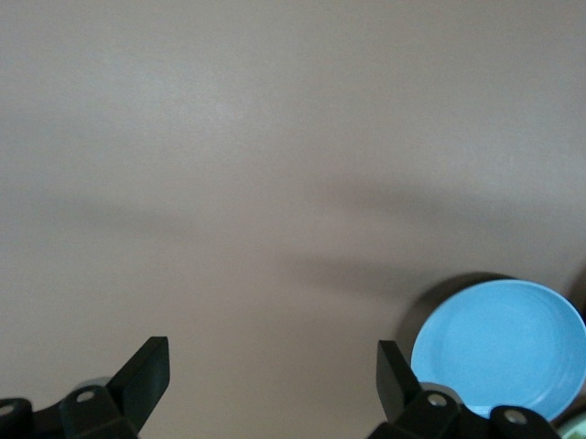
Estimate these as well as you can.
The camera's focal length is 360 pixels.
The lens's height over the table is 38.4 centimeters.
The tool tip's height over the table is 23.7 centimeters.
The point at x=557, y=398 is 1.8 centimeters above the table.
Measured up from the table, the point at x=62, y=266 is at 0.0 centimeters.
